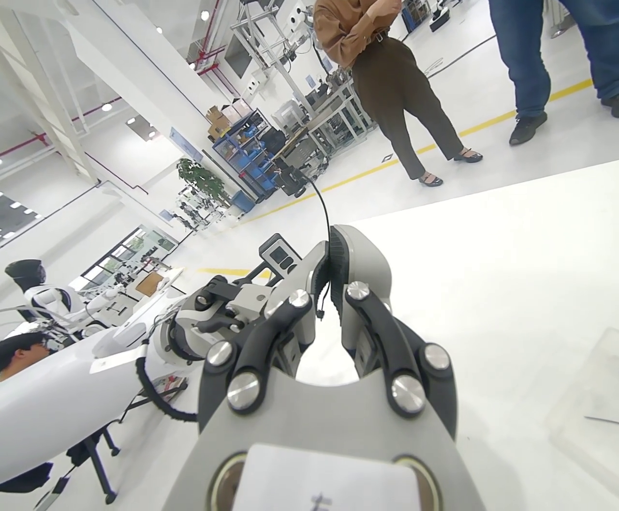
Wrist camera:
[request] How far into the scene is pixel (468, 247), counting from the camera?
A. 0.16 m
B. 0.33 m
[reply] B
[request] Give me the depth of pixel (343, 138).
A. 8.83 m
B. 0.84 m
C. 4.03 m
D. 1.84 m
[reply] C
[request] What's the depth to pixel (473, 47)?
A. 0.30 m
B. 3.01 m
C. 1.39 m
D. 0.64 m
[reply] B
